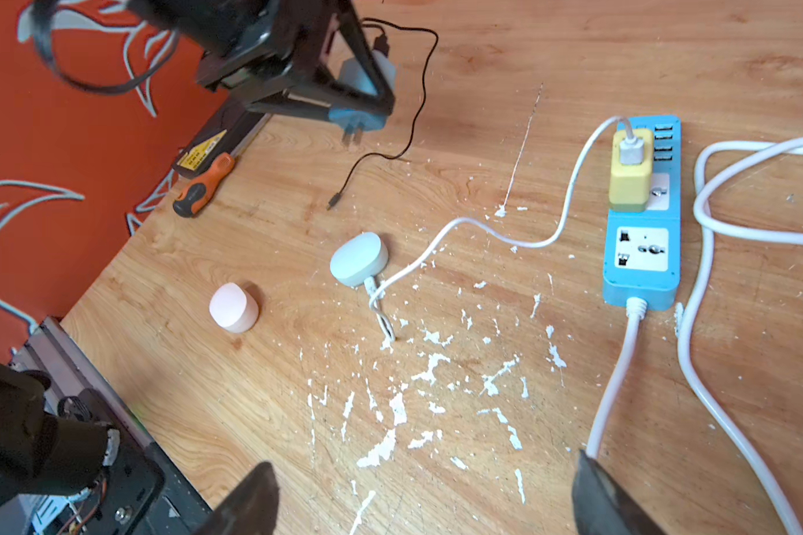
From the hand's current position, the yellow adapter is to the right.
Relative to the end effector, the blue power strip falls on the right.
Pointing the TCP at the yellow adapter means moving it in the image up.
